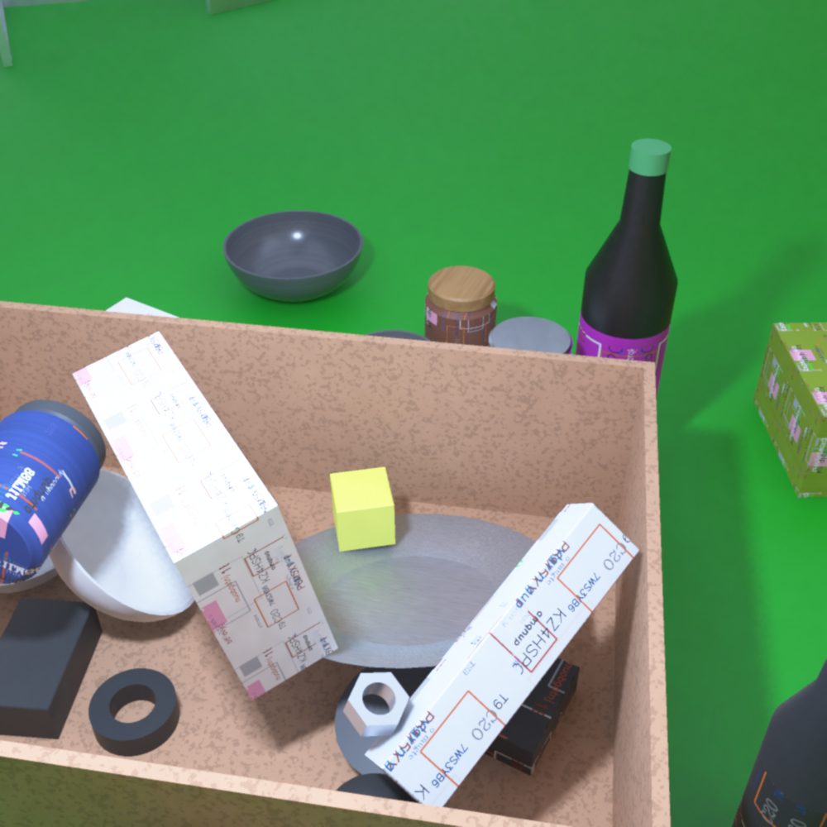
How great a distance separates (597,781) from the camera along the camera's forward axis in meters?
0.694

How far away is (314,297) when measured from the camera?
1.145 meters

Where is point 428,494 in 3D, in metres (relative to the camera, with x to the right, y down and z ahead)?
(0.013, 0.071, 0.900)

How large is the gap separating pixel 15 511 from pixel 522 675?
0.326 m

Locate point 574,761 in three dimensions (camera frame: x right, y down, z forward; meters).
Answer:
(0.110, 0.239, 0.706)

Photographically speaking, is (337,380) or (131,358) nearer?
(131,358)

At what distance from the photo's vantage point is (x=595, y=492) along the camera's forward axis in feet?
2.844

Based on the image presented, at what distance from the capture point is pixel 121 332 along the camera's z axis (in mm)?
843

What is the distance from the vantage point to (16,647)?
73.8 cm

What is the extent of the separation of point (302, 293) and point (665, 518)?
46.5 centimetres

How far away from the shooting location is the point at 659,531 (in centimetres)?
64.5

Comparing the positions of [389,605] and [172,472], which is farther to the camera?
[389,605]

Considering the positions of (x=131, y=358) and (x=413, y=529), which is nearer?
(x=131, y=358)

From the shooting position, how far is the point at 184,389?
2.141ft

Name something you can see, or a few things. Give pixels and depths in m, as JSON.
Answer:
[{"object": "box", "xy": [503, 654], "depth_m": 0.613}]

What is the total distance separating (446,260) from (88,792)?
32.81 inches

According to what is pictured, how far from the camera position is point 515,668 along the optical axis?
0.615 metres

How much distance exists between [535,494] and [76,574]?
1.238ft
